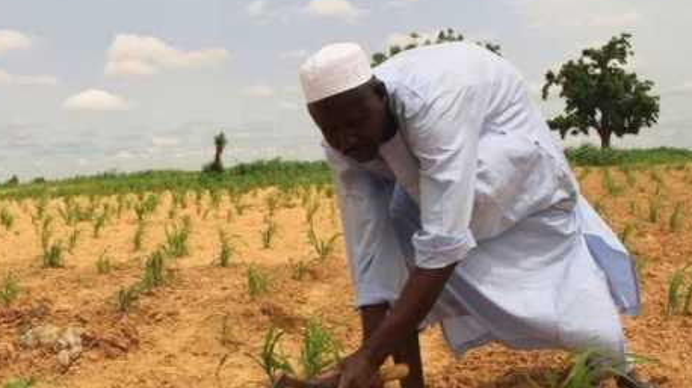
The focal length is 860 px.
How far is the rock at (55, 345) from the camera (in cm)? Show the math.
Opposite edges: (19, 341), (84, 349)
Real size ≈ 25.8 cm
Size in the image = sqrt((84 - 19)^2 + (349 - 341)^2) = 65 px
Distance = focal length * real size / size in the image = 860 * 25.8 / 65 = 341.4 cm
